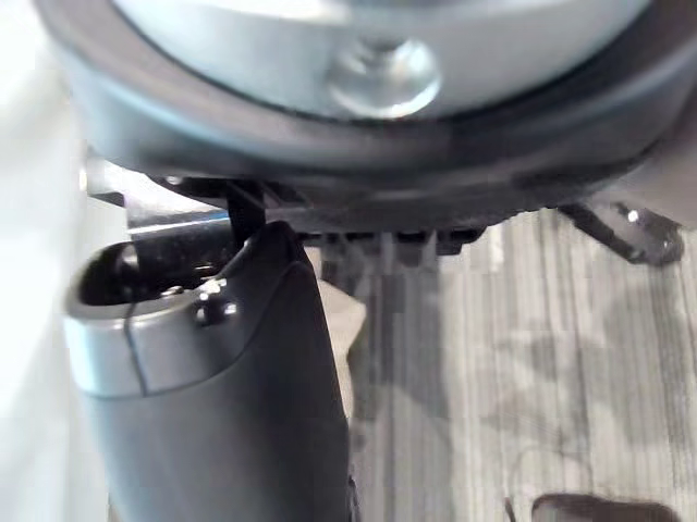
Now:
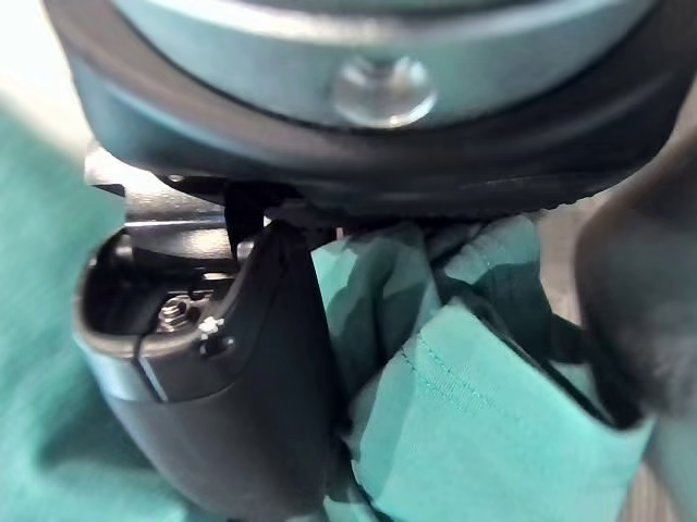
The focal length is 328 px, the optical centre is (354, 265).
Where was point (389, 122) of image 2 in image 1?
moved
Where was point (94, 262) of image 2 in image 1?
on the gripper
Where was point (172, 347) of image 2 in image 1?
moved
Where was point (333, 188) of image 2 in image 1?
on the gripper
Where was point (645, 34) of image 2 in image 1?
on the gripper
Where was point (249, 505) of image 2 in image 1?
out of view
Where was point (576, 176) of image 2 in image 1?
on the gripper
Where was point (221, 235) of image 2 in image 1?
moved
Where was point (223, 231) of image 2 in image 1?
moved
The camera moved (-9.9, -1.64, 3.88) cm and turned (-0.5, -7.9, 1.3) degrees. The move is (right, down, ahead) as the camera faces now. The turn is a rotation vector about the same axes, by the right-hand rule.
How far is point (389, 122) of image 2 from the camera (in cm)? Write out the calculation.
In image 1: it moved, so can't triangulate
Depth by eye ≈ 4.9 cm
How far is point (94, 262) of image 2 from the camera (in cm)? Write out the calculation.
In image 1: it moves with the camera, so can't triangulate
Depth by eye ≈ 5.7 cm
